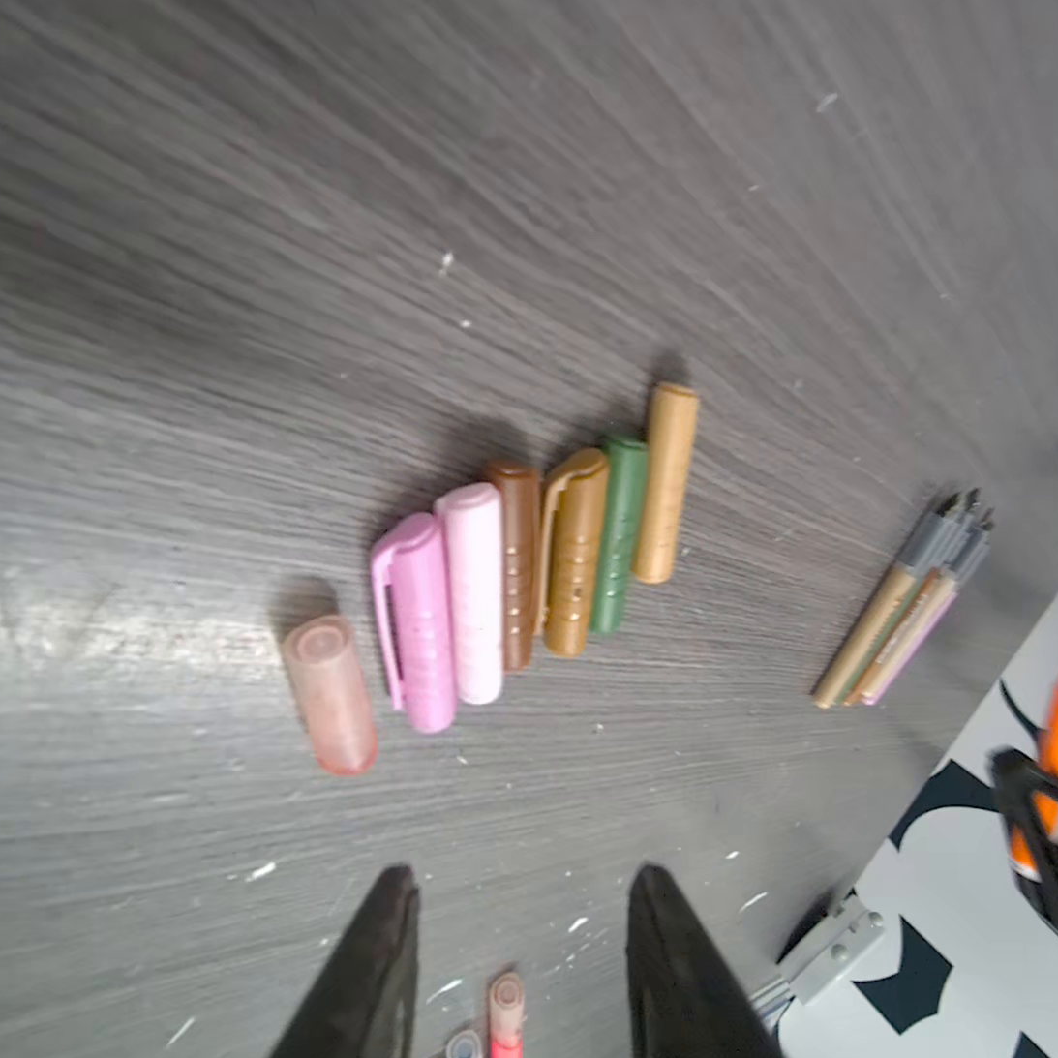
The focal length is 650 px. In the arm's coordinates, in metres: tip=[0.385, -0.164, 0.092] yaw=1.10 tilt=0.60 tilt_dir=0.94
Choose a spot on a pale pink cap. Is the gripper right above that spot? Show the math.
Pale pink cap: at (317, 650)
Where the gripper would land: (332, 637)
Error right in the picture ~ -0.004 m
Error up in the picture ~ -0.002 m
Picture right, in the arm's axes = (cos(yaw), sin(yaw)) = (cos(1.10), sin(1.10)) = (0.454, 0.891)
Picture up, in the arm's axes = (-sin(yaw), cos(yaw)) = (-0.891, 0.454)
Move = error right * picture right + error up * picture up = -0.004 * (0.454, 0.891) + (-0.002) * (-0.891, 0.454) = (0.000, -0.004) m
Target = tip + move = (0.385, -0.164) + (0.000, -0.004) = (0.385, -0.168) m
Length of the move = sqrt(0.000**2 + (-0.004)**2) = 0.004 m
Lined up (within 0.02 m)? 0.004 < 0.02, so yes
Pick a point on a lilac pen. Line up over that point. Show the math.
Lilac pen: at (408, 554)
Where the gripper would land: (332, 637)
Error right in the picture ~ 0.019 m
Error up in the picture ~ 0.015 m
Picture right, in the arm's axes = (cos(yaw), sin(yaw)) = (cos(1.10), sin(1.10)) = (0.454, 0.891)
Picture up, in the arm's axes = (-sin(yaw), cos(yaw)) = (-0.891, 0.454)
Move = error right * picture right + error up * picture up = 0.019 * (0.454, 0.891) + 0.015 * (-0.891, 0.454) = (-0.005, 0.024) m
Target = tip + move = (0.385, -0.164) + (-0.005, 0.024) = (0.380, -0.140) m
Length of the move = sqrt((-0.005)**2 + 0.024**2) = 0.025 m
Lined up before the move (within 0.02 m)? 0.025 >= 0.02, so no
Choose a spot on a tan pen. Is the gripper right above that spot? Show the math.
Tan pen: at (576, 481)
Where the gripper would land: (332, 637)
Error right in the picture ~ 0.066 m
Error up in the picture ~ 0.019 m
Picture right, in the arm's axes = (cos(yaw), sin(yaw)) = (cos(1.10), sin(1.10)) = (0.454, 0.891)
Picture up, in the arm's axes = (-sin(yaw), cos(yaw)) = (-0.891, 0.454)
Move = error right * picture right + error up * picture up = 0.066 * (0.454, 0.891) + 0.019 * (-0.891, 0.454) = (0.013, 0.067) m
Target = tip + move = (0.385, -0.164) + (0.013, 0.067) = (0.398, -0.097) m
Length of the move = sqrt(0.013**2 + 0.067**2) = 0.068 m
Lined up (within 0.02 m)? 0.068 >= 0.02, so no
